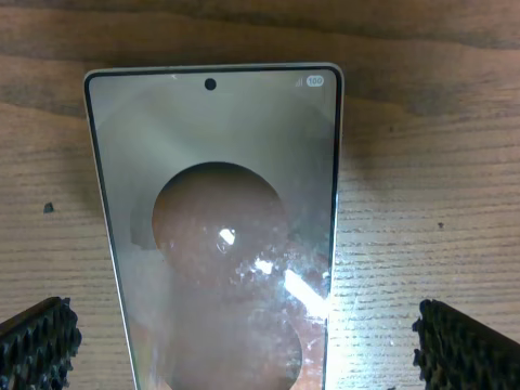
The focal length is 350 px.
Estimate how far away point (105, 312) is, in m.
0.14
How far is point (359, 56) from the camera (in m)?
0.11
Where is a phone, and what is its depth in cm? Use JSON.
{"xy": [216, 135], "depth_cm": 10.7}
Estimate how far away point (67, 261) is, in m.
0.13
